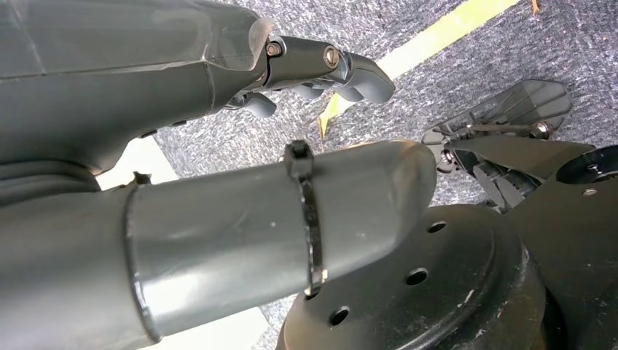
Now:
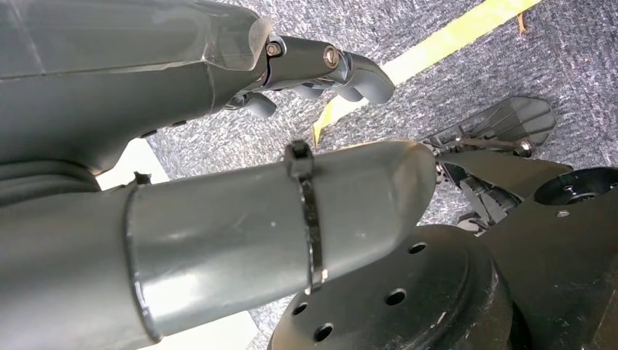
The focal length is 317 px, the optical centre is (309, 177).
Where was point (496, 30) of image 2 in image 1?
[508, 12]
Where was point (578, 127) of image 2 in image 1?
[595, 110]
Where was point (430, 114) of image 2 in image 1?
[439, 102]
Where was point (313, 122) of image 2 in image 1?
[319, 114]
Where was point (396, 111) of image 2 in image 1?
[405, 100]
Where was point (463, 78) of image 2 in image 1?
[473, 63]
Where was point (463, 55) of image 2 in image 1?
[474, 39]
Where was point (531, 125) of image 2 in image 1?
[546, 109]
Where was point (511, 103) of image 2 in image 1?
[524, 87]
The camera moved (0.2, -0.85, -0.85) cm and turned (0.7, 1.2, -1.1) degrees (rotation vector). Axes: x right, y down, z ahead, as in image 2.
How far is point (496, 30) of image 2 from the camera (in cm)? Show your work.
Match in image 1: (508, 12)
Lens distortion: small
Corrected for the turn = (508, 12) rotated by (-0.7, -1.2, 1.1) degrees = (501, 23)
Disparity in y = 23 − 30 = -7 px, too small to triangulate
Depth ≈ 49.5 cm
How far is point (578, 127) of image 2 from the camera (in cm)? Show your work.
Match in image 1: (595, 110)
Lens distortion: small
Corrected for the turn = (595, 110) rotated by (-0.7, -1.2, 1.1) degrees = (584, 121)
Disparity in x = 584 − 578 = 6 px, too small to triangulate
Depth ≈ 48.9 cm
